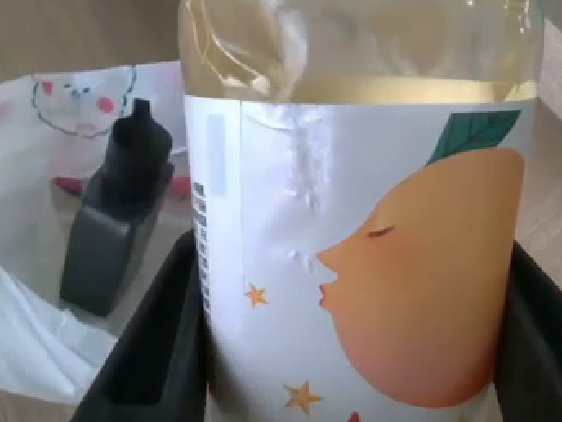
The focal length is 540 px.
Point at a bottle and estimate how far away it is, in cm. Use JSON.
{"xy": [363, 74], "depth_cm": 8.0}
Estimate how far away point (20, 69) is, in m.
0.43
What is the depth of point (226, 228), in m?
0.09
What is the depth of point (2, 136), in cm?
31.4
